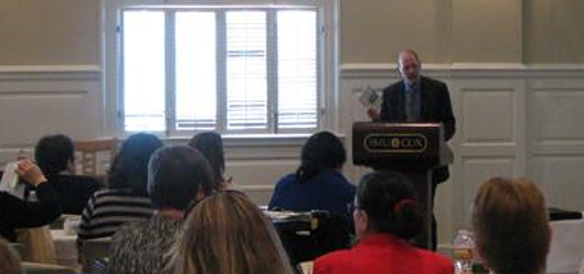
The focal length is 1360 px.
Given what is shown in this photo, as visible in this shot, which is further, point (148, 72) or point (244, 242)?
point (148, 72)

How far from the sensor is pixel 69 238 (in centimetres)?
658

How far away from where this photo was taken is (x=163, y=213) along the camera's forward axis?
4.39 metres

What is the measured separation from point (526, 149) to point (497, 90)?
0.52m

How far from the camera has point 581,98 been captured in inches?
413

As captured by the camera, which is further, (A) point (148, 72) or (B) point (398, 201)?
(A) point (148, 72)

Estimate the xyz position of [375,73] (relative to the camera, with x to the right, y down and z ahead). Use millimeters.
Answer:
(629, -476, 10210)

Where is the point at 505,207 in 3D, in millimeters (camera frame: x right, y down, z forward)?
(495, 165, 3126)

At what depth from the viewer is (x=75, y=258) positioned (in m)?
6.74

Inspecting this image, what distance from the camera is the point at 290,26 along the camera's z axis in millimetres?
10360

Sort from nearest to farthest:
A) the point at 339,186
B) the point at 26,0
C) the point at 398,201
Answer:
the point at 398,201 < the point at 339,186 < the point at 26,0

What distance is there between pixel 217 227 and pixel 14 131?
7633 millimetres

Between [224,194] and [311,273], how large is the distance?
1.56 m

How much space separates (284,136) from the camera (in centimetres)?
1025

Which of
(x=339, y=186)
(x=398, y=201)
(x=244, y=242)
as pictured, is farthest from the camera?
(x=339, y=186)

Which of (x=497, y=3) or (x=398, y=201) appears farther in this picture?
(x=497, y=3)

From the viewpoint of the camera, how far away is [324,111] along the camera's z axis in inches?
408

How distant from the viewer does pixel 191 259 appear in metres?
2.77

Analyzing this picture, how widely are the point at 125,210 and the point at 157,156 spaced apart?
1.13 meters

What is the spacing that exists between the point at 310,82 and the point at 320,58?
203 mm

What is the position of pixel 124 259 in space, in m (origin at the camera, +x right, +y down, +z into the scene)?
(-0.51, 0.38, 4.21)

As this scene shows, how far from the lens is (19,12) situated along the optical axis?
10.1 m

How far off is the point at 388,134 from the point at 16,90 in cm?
465
